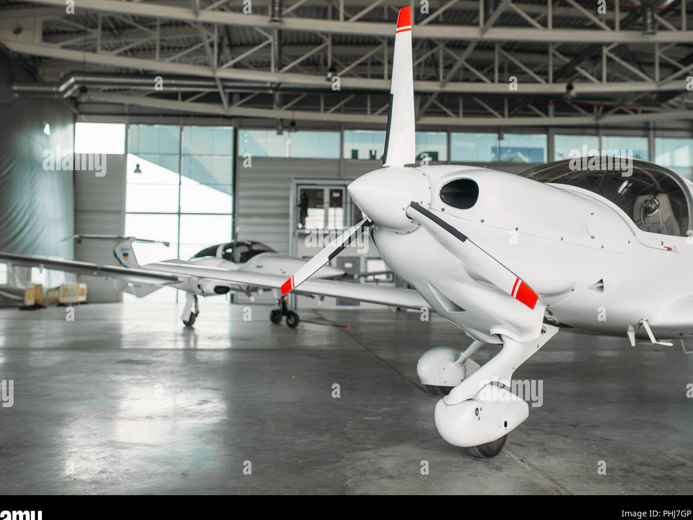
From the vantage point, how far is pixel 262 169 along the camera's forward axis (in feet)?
81.5

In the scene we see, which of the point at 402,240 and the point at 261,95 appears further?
the point at 261,95

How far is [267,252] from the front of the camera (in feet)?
41.8

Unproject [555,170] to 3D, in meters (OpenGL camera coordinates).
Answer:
(1.64, 0.70, -4.16)

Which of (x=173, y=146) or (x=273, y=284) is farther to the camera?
(x=173, y=146)

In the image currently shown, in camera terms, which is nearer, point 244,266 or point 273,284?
point 273,284

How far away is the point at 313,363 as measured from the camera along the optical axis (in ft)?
22.6

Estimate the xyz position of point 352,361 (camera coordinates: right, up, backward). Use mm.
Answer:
(78, -1374, -7044)

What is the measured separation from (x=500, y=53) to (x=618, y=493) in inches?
795

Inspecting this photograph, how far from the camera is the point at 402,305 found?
14.8 ft

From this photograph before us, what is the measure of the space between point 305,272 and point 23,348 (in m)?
6.47

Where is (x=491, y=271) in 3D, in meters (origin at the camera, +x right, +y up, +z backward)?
(0.78, -0.06, -2.84)

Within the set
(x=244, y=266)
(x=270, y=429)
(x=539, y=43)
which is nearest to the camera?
(x=270, y=429)

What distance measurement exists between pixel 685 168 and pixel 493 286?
28521 mm

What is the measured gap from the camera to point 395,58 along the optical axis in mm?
3398

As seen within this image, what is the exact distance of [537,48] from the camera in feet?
66.4

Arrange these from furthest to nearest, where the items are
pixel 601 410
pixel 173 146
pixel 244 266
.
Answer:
1. pixel 173 146
2. pixel 244 266
3. pixel 601 410

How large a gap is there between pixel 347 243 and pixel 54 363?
498cm

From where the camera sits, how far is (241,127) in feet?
81.9

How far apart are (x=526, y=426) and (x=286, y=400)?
1.98 metres

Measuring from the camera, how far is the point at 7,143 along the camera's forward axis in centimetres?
1832

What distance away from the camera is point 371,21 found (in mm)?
16049

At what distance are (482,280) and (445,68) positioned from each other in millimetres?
20844
